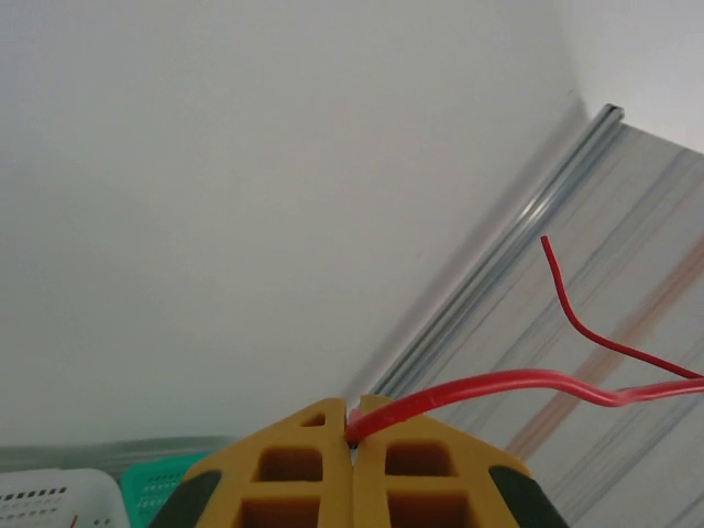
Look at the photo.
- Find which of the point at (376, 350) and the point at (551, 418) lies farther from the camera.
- The point at (376, 350)
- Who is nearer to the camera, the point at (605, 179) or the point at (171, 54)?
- The point at (171, 54)
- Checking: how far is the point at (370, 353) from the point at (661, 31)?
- 33.8 inches
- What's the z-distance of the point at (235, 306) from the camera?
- 24.1 inches
